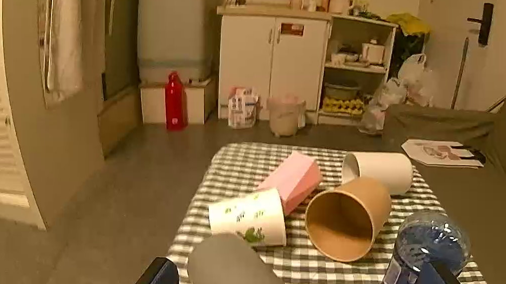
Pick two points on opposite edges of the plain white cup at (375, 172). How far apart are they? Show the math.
Physical size ≈ 11.7 cm
Edge pixels: (342, 172), (412, 174)
Apparent size = √((412 − 342)² + (174 − 172)²) = 70 px
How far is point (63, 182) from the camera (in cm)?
108.5
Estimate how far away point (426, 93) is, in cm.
200.7
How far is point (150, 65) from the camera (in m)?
1.81
